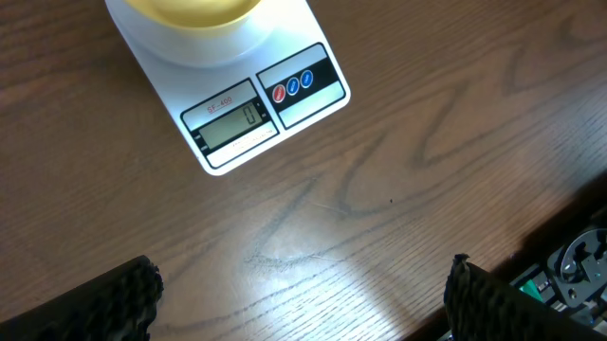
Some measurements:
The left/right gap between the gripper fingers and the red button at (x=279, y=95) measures 23 mm to the left.
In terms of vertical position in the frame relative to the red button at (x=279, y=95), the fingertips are further down.
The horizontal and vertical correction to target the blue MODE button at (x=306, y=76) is 1 mm to the right and 26 mm up.
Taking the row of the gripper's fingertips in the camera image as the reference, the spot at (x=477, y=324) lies below it.
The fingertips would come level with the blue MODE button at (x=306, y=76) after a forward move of 217 mm.
